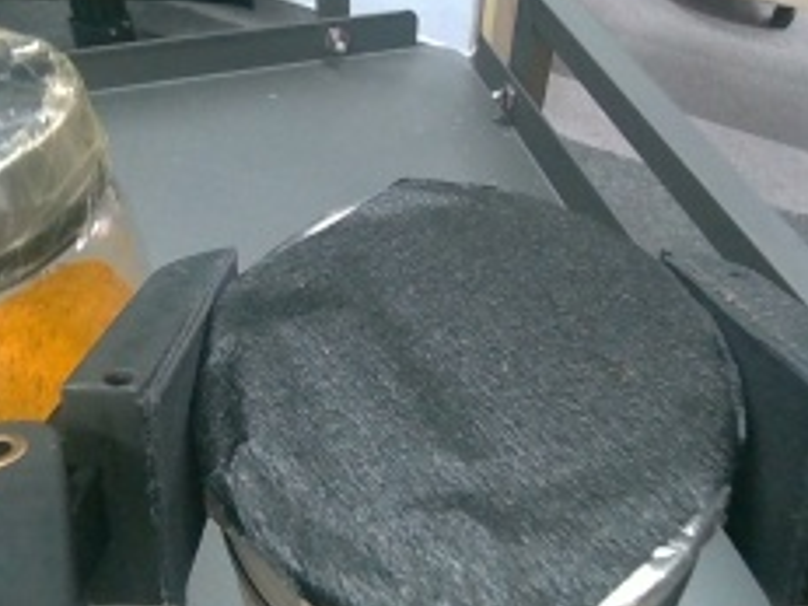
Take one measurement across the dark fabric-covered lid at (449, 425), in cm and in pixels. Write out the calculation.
Real span ≈ 5.3 cm
Edges: (204, 425), (743, 425)
Span in pixels = 743 − 204 = 539 px
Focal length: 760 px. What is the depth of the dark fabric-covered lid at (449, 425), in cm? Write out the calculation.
Depth = focal length × real span / span in pixels = 760 × 5.3 / 539 = 7.5 cm
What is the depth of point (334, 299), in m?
0.086
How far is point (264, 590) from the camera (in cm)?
6.9
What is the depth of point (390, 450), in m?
0.071
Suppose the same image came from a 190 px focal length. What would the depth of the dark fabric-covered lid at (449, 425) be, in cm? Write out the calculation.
Depth = focal length × real span / span in pixels = 190 × 5.3 / 539 = 1.9 cm
